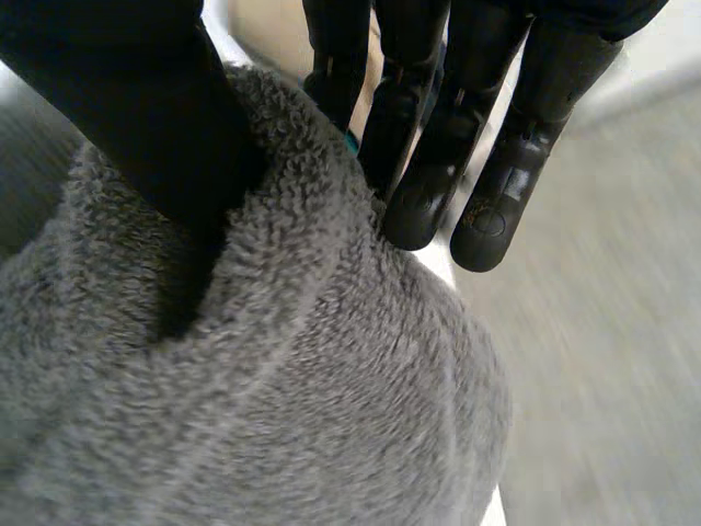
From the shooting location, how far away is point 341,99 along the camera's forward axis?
0.459 feet

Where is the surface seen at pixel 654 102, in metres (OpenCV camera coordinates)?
(0.472, -0.241, 0.655)

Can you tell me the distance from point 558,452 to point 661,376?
167 millimetres

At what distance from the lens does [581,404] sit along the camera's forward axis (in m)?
0.595

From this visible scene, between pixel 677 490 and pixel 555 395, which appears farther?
pixel 555 395

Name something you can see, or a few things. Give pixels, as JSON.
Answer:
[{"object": "grey cloth", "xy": [308, 407]}]

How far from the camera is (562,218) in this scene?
2.211 ft

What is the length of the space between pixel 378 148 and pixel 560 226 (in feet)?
2.068

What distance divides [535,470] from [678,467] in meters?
0.163

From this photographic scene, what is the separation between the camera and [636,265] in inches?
23.63

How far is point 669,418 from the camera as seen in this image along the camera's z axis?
1.768 ft

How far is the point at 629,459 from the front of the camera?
0.539 metres

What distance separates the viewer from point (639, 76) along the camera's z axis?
2.156ft

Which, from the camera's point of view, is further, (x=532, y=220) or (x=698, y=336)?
(x=532, y=220)

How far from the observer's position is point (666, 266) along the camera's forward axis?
581 millimetres

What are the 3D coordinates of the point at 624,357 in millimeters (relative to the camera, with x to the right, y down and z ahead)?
(383, 135, 588)

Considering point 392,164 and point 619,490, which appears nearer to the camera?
point 392,164

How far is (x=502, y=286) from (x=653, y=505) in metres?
0.331
